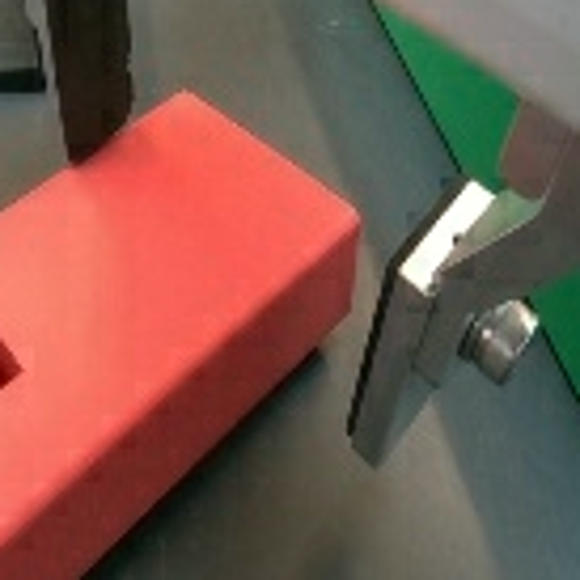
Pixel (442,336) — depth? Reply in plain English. 4.6 in or so.
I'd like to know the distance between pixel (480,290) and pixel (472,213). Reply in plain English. Looks like 0.5 in.
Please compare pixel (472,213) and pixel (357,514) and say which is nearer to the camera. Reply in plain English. That would be pixel (472,213).
